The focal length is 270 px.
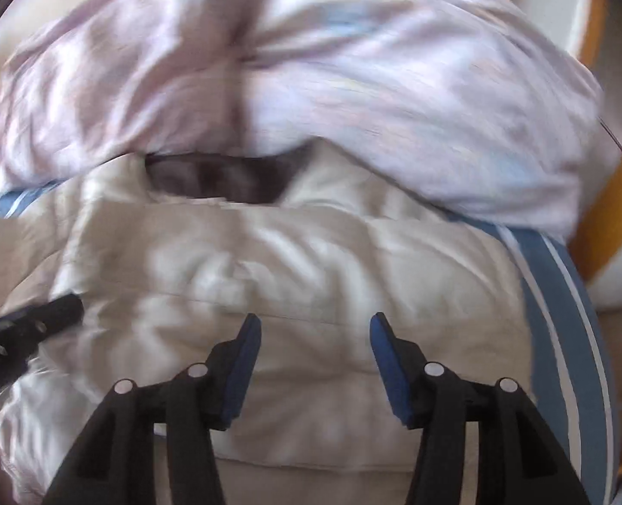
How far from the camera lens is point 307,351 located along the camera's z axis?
0.133 meters

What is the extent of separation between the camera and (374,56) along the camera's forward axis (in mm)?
216

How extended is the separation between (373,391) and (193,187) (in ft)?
0.753

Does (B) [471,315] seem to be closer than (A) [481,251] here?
Yes

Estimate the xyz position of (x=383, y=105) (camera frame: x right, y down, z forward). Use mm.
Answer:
(69, -141, 220)

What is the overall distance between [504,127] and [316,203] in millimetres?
224

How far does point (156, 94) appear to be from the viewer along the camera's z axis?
0.671ft

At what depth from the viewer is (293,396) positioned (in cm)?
11.5

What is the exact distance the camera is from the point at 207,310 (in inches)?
5.41

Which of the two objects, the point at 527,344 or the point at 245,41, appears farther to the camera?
the point at 245,41

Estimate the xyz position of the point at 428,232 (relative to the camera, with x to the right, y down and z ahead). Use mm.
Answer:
(88, -15, 185)

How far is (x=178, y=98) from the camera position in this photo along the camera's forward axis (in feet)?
0.692

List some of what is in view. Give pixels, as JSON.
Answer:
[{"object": "blue-and-white striped sheet", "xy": [562, 302]}]

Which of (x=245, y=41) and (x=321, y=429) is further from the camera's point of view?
(x=245, y=41)

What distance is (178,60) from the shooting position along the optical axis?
0.649 feet

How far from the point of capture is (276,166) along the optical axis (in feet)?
0.823

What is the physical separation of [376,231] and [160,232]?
15.5cm
